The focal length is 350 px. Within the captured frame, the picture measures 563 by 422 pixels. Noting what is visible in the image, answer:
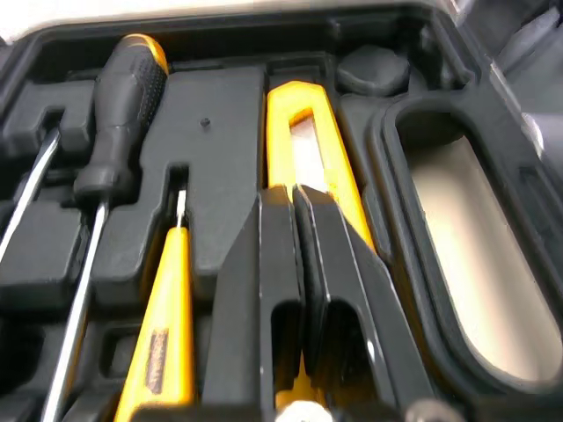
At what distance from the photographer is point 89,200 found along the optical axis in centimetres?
10.5

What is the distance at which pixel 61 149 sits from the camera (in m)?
0.124

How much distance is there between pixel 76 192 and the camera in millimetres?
105

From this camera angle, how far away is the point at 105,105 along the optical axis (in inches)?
4.78

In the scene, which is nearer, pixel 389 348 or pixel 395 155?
pixel 389 348

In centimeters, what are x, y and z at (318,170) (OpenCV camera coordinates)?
(1.1, -1.3, 11.1)

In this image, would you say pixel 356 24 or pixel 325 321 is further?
pixel 356 24

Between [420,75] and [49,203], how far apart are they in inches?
5.73

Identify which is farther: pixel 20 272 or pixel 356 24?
pixel 356 24

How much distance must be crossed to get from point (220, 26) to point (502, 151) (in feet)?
0.380

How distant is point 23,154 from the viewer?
4.85 inches

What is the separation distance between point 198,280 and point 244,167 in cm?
3.9

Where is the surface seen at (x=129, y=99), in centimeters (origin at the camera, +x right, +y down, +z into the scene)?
(-5.5, -4.0, 12.3)

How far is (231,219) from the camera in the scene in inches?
3.90

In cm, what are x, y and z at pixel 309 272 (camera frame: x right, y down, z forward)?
(0.5, 1.2, 6.4)

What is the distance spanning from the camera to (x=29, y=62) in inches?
5.37

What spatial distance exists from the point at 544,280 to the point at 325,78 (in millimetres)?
106

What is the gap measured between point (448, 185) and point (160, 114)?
10.8 cm

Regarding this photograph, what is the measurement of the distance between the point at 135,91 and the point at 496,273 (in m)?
0.137

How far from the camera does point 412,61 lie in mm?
146

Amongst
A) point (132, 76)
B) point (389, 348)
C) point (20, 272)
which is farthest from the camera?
point (132, 76)

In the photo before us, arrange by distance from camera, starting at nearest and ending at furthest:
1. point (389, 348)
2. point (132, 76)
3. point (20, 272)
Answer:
point (389, 348), point (20, 272), point (132, 76)

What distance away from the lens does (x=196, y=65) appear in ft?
0.503
